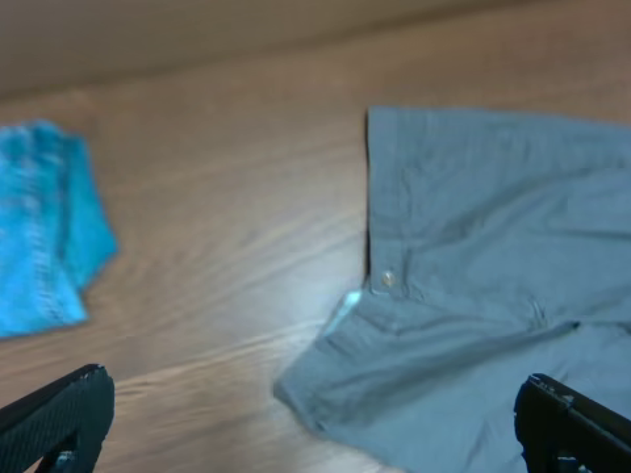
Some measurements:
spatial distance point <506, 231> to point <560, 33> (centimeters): 36
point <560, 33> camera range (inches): 26
